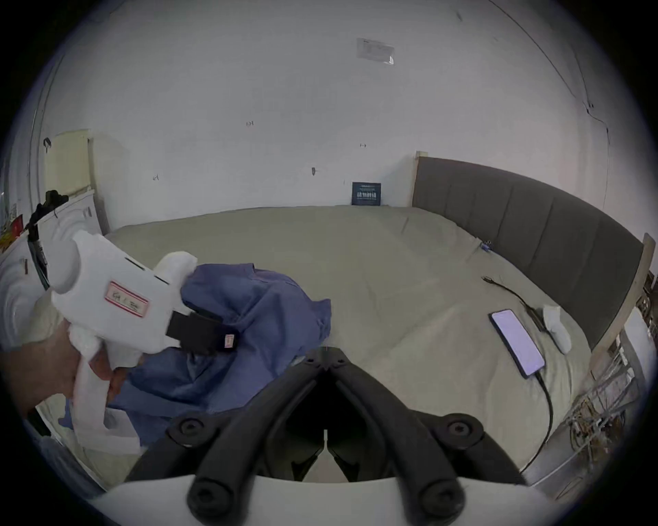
Input: What is the distance between the camera and pixel (312, 94)?
1. 763 mm
2. 3458 mm
3. 1624 mm
4. 7361 mm
Output: 1. 763 mm
Input: Report the depth value at pixel (404, 198).
1. 684 mm
2. 1124 mm
Output: 2. 1124 mm
Input: ok so pixel (432, 332) and pixel (276, 257), which one is further away from the camera in this shot
1. pixel (432, 332)
2. pixel (276, 257)
Output: 2. pixel (276, 257)
Input: Pixel (462, 352) vs pixel (312, 122), which is nearer the lens?
1. pixel (462, 352)
2. pixel (312, 122)
Output: 1. pixel (462, 352)
